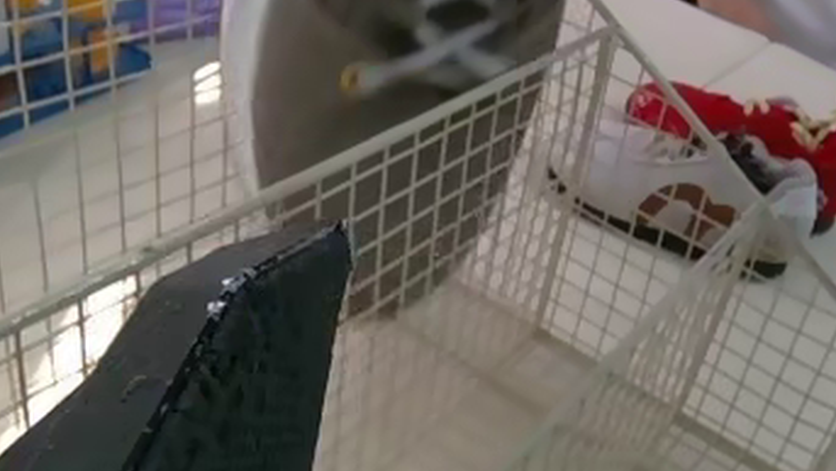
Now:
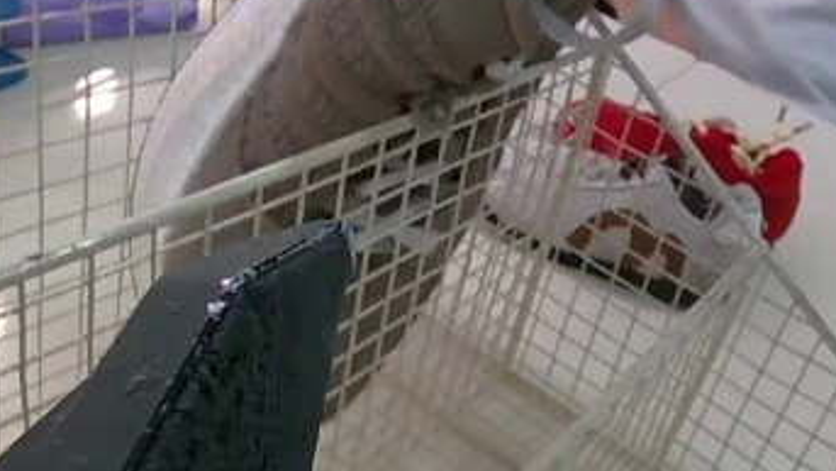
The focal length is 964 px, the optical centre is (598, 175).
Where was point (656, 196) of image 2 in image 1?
[703, 172]
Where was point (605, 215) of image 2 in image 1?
[656, 190]
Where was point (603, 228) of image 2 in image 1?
[654, 201]
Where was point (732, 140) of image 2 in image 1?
[793, 118]
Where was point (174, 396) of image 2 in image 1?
on the gripper
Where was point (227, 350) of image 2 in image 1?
on the gripper
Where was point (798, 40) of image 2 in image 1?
out of view
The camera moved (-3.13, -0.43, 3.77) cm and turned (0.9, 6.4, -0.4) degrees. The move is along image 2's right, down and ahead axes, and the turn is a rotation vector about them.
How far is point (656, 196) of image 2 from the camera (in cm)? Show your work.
Match in image 1: (703, 172)
Lens distortion: small
With the camera's turn undone = (703, 172) rotated by (-0.9, -6.4, 0.4) degrees = (595, 187)
Shift in x = 595 − 656 = -61 px
Pixels from centre = 595 − 598 = -3 px
Depth = (focal length × move right − pixels from centre × move ahead) ÷ shift = (964 × (-3.13) − (-3) × 3.77) ÷ (-61) = (-3017.32 − (-11.31)) ÷ (-61) = -3006.01 ÷ (-61) = 49.3 cm
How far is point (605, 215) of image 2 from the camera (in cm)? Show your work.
Match in image 1: (656, 190)
Lens distortion: small
With the camera's turn undone = (656, 190) rotated by (-0.9, -6.4, 0.4) degrees = (548, 205)
Shift in x = 548 − 605 = -57 px
Pixels from centre = 548 − 598 = -50 px
Depth = (focal length × move right − pixels from centre × move ahead) ÷ shift = (964 × (-3.13) − (-50) × 3.77) ÷ (-57) = (-3017.32 − (-188.5)) ÷ (-57) = -2828.82 ÷ (-57) = 49.6 cm
